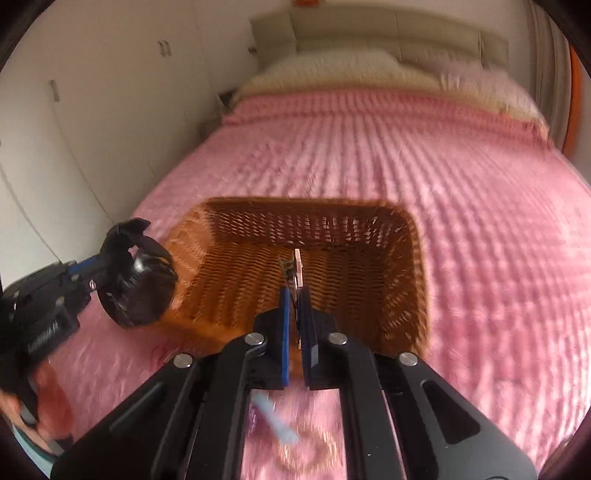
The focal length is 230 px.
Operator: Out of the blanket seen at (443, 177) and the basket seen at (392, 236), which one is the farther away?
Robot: The blanket
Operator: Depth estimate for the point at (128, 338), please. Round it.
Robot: 23 centimetres
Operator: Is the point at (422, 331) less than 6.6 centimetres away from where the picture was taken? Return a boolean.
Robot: False
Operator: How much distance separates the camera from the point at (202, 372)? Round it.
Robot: 7 centimetres
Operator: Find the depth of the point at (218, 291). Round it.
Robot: 26 centimetres
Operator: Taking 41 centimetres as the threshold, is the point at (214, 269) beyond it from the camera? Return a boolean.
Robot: False
